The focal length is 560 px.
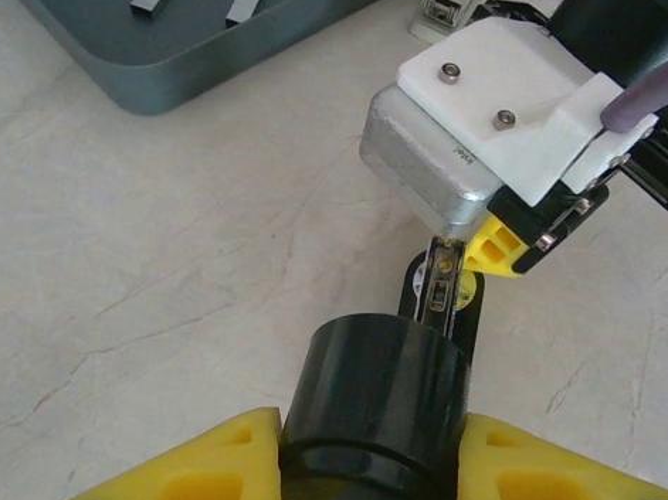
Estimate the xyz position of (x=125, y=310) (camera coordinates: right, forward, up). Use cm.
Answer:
(-8.7, 23.9, -2.6)

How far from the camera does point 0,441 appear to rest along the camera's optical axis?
21.2 centimetres

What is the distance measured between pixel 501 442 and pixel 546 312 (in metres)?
0.204

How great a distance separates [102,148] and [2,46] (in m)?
0.084

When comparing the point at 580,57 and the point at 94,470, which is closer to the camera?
the point at 580,57

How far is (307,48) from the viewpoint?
320mm

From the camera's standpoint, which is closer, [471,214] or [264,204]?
[471,214]

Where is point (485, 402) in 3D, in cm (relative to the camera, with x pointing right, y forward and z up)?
(6.7, 24.3, -6.7)

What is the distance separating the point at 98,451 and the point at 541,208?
0.597 ft

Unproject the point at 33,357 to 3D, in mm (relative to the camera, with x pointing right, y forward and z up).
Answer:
(-118, 226, -42)

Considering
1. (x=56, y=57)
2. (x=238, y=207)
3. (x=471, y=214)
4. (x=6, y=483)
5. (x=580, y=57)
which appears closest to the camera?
(x=471, y=214)

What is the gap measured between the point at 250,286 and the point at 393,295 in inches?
2.58

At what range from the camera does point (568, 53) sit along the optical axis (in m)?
0.170

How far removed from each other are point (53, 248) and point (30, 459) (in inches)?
3.40

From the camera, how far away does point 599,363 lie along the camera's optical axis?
25.8 cm

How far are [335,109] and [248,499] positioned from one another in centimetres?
26.1

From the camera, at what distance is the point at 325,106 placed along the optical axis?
11.94 inches

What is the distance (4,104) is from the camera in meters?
0.275

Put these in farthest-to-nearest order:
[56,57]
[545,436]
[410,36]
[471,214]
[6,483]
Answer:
[410,36] > [56,57] > [545,436] > [6,483] > [471,214]

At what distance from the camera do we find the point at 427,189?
147 mm

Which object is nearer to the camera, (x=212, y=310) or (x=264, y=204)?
(x=212, y=310)

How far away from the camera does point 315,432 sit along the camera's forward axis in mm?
74

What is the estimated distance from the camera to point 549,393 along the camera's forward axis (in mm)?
249
